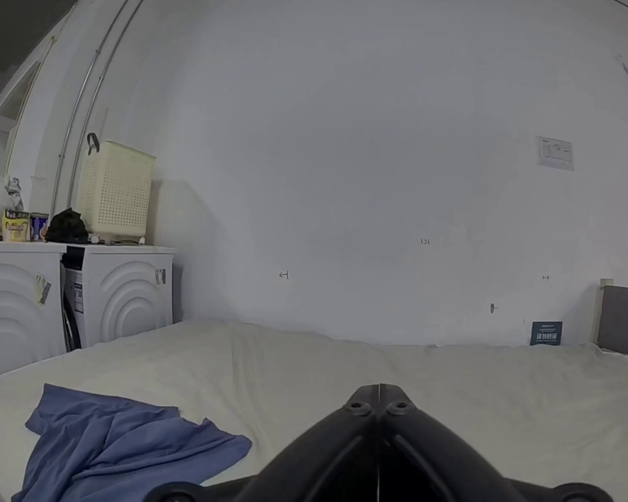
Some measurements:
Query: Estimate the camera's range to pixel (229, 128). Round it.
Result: The camera is 151 cm from pixel (229, 128).
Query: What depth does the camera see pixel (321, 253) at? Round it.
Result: Maybe 134 cm.
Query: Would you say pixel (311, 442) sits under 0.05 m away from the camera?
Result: nope
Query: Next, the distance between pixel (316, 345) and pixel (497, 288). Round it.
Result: Roughly 84 cm.
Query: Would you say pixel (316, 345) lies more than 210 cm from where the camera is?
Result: nope
